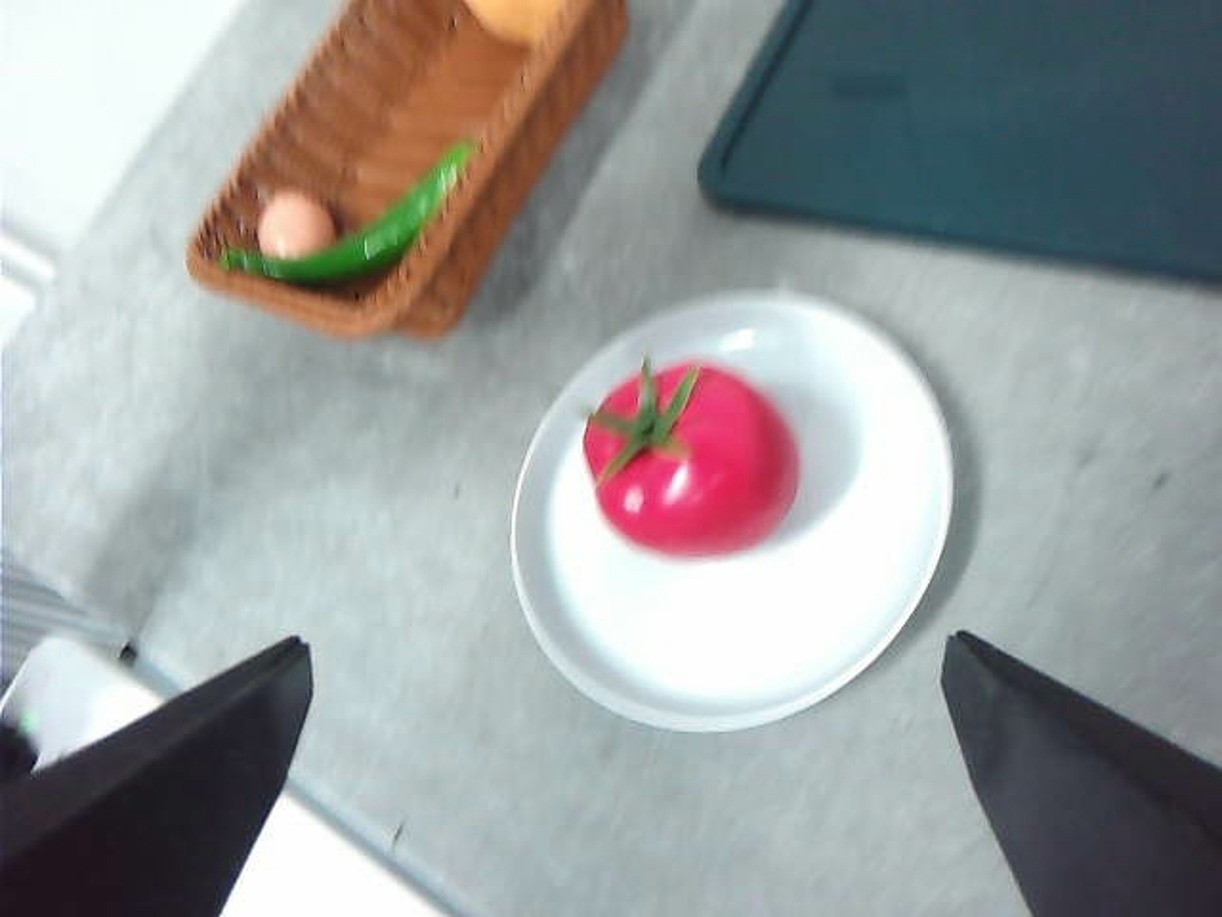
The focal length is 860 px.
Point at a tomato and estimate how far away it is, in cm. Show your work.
Location: (690, 449)
Endpoints: (587, 459), (797, 459)
Apparent size = 797 − 587 = 210 px
Physical size ≈ 7.9 cm
Distance = focal length × physical size ÷ apparent size = 860 × 7.9 ÷ 210 = 32.4 cm
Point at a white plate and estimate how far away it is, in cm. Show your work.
Location: (732, 640)
Endpoints: (566, 675), (894, 347)
Apparent size = √((894 − 566)² + (675 − 347)²) = 464 px
Physical size ≈ 18.6 cm
Distance = focal length × physical size ÷ apparent size = 860 × 18.6 ÷ 464 = 34.5 cm
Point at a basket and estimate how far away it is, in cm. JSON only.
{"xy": [405, 77], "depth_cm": 57.8}
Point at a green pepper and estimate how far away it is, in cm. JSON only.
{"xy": [371, 249], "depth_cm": 48.4}
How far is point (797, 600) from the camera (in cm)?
33.1
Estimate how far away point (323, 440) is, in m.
0.49
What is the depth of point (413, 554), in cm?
42.8
